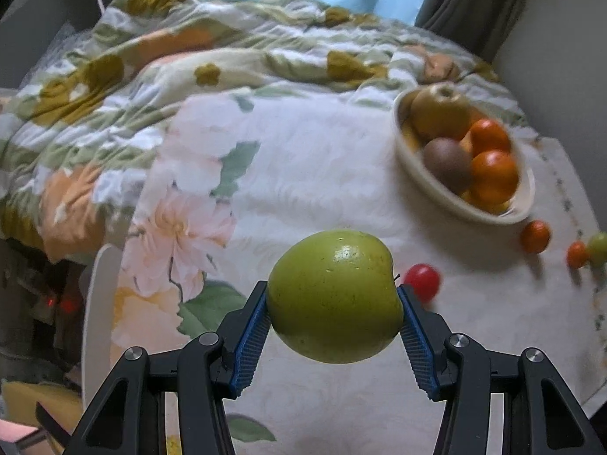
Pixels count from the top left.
1. Viewed from the camera, which direction does the small red tomato at (x=425, y=280) move if it trades places with the small green fruit at (x=333, y=302): right or left?
left
2. Scanning the image from right to left, is the small red tomato at (x=425, y=280) passed before the small green fruit at (x=333, y=302)?
yes
